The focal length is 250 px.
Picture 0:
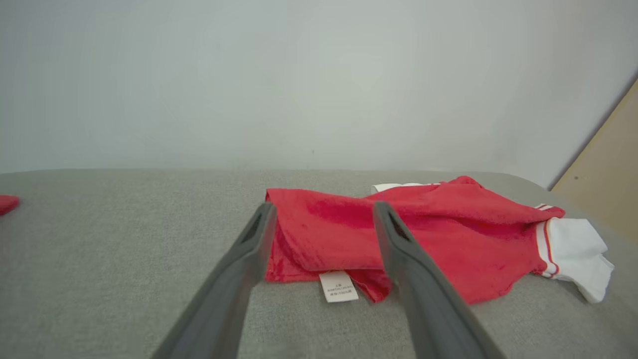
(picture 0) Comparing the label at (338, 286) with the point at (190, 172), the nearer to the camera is the label at (338, 286).
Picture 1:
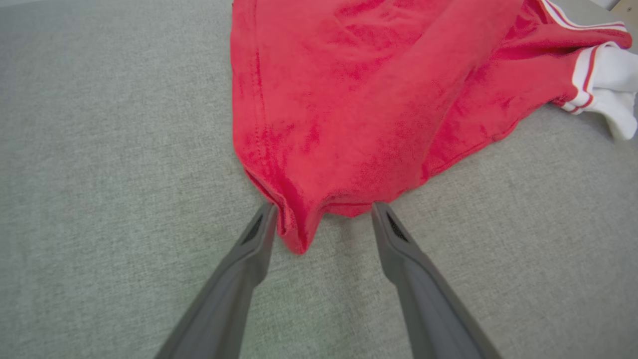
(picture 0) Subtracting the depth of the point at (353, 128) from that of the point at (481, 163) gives 9 inches.
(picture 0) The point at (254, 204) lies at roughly 11 inches from the camera.
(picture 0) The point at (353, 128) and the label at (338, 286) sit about 20 inches from each other.
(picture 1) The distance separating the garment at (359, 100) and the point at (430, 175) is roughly 2 inches.
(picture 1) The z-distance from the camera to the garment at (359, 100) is 6 inches.
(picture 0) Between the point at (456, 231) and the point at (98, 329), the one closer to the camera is the point at (98, 329).
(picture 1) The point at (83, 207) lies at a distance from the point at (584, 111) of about 14 inches.
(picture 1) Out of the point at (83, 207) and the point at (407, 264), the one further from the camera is the point at (83, 207).
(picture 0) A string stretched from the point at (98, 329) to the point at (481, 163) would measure 42 inches.
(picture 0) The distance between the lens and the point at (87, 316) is 6 inches.
